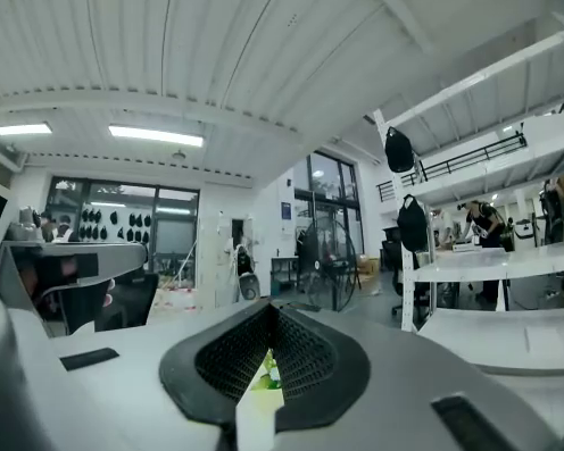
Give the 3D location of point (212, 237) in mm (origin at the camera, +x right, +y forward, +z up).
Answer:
(-1258, 2947, -235)

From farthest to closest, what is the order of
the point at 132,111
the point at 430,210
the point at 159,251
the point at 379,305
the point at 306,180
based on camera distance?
the point at 306,180 > the point at 159,251 > the point at 379,305 > the point at 132,111 > the point at 430,210

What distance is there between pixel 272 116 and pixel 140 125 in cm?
189.8

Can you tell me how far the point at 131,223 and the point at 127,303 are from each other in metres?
2.949

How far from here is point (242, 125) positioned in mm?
1902

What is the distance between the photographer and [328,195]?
18.483ft

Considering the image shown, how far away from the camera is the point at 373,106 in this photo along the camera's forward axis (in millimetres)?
1446

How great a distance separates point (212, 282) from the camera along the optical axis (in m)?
2.856

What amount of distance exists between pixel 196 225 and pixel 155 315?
6.337 feet

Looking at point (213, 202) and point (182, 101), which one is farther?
point (213, 202)

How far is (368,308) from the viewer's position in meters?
2.225

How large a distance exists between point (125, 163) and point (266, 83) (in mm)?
3168

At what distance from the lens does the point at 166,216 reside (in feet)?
10.328

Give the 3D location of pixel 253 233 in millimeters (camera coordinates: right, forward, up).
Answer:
(-549, 3219, -155)

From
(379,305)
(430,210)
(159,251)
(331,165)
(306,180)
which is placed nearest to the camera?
(430,210)

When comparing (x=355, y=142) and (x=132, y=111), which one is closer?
(x=132, y=111)

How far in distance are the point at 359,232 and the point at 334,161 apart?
111.19 inches

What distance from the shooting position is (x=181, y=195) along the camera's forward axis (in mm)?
3355

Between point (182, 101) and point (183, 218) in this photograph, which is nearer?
point (182, 101)

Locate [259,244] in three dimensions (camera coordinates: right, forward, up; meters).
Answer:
(-0.443, 3.418, -0.393)

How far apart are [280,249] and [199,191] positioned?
2.292 metres

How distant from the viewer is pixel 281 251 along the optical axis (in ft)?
13.461

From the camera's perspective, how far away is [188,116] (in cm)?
158.8
